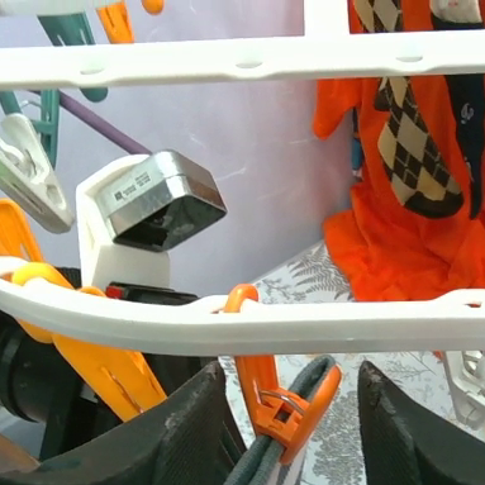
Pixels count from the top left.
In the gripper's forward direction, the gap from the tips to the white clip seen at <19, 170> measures 10 cm.
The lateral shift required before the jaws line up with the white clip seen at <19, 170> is 11 cm to the left.
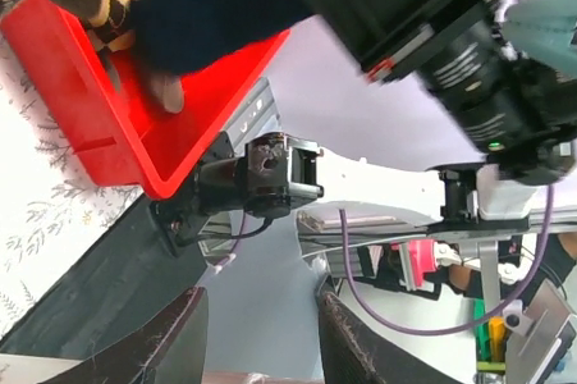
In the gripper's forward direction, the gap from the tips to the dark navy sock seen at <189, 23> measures 32 cm.
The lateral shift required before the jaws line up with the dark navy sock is 6 cm to the left.
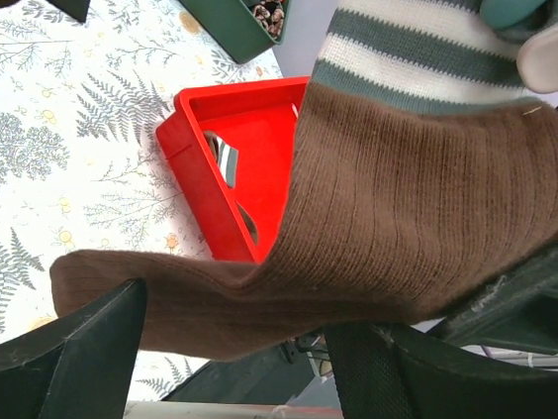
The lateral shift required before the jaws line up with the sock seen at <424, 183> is 5 cm to the right.
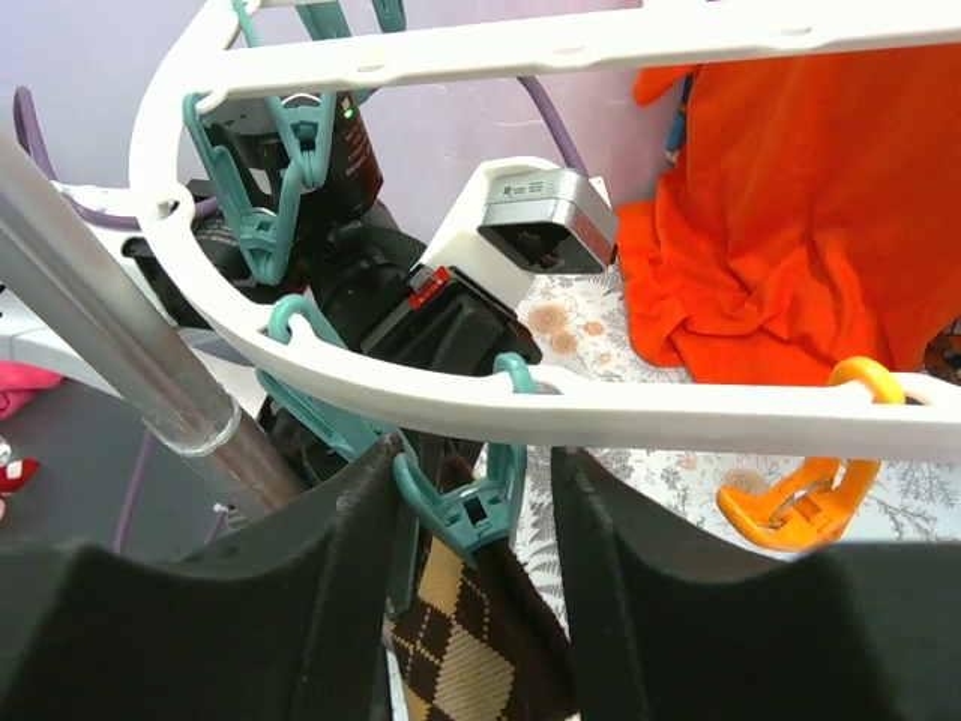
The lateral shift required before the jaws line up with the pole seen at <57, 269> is 9 cm to the left.
